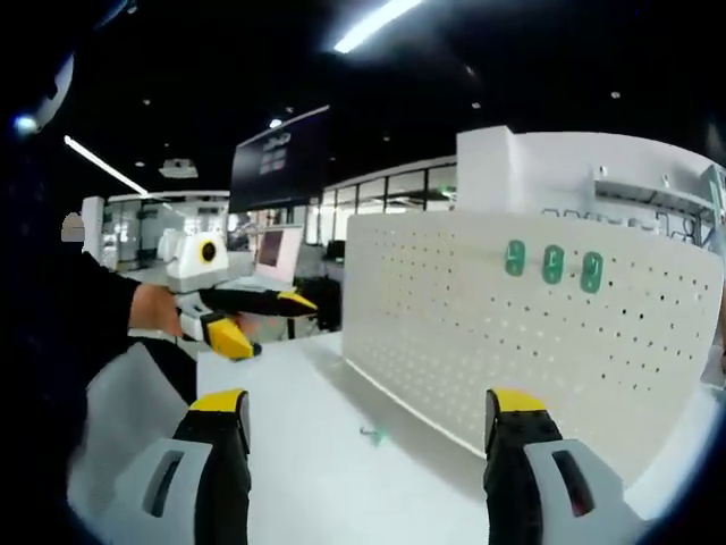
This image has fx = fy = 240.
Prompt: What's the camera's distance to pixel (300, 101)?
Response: approximately 2.165 meters

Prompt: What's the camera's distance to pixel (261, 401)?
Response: approximately 0.402 meters

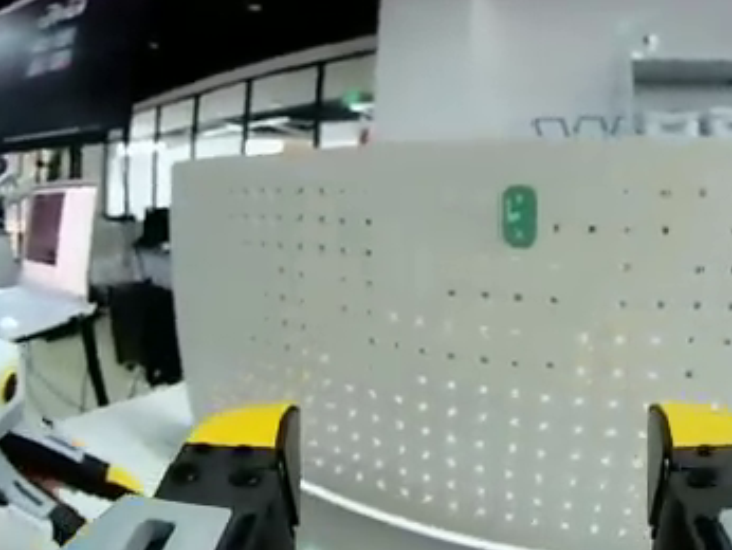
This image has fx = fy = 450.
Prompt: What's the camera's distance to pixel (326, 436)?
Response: approximately 0.444 meters

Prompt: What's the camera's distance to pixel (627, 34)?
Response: approximately 2.088 meters

